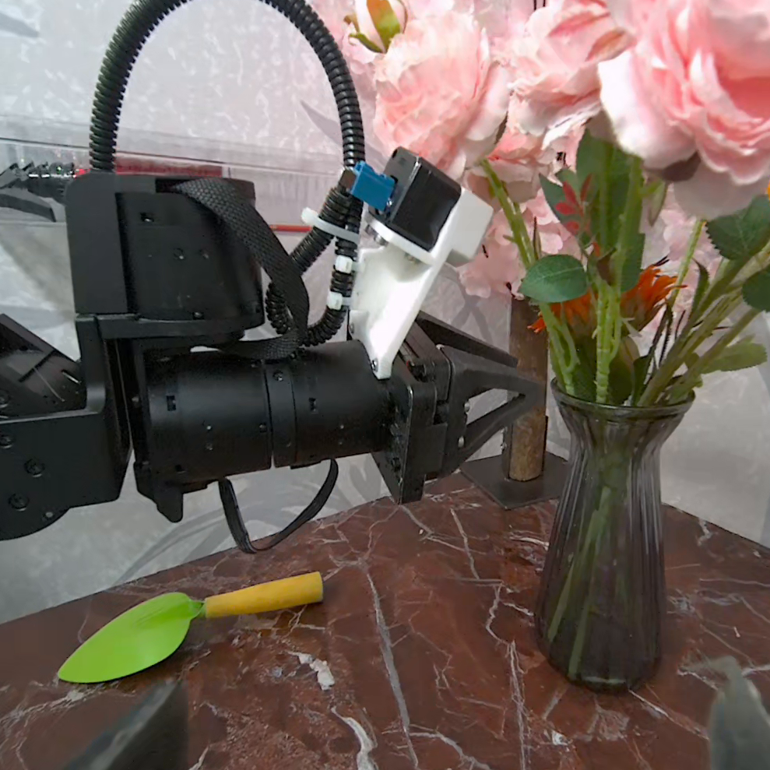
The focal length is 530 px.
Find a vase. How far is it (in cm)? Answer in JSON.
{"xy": [601, 564], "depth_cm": 38.7}
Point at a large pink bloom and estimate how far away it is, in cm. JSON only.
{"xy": [751, 69], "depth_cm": 14.4}
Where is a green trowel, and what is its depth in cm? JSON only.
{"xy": [167, 627], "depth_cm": 43.6}
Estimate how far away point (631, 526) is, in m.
0.38
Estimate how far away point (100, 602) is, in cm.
49.7
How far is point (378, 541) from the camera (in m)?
0.59
